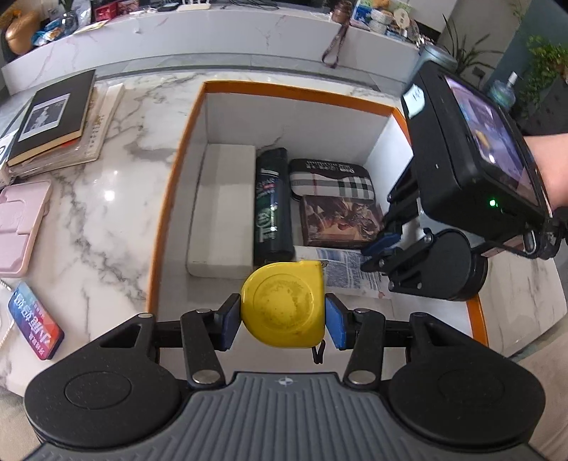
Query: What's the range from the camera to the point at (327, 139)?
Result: The point at (327, 139) sits about 29.1 centimeters away.
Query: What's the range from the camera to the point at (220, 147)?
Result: The point at (220, 147) sits about 28.2 centimeters away.
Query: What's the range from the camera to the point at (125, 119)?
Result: The point at (125, 119) sits about 32.8 centimeters away.
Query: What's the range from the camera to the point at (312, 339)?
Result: The point at (312, 339) sits about 12.6 centimeters away.
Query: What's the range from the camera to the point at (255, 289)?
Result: The point at (255, 289) sits about 13.1 centimeters away.
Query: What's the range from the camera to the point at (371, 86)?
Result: The point at (371, 86) sits about 139.8 centimeters away.
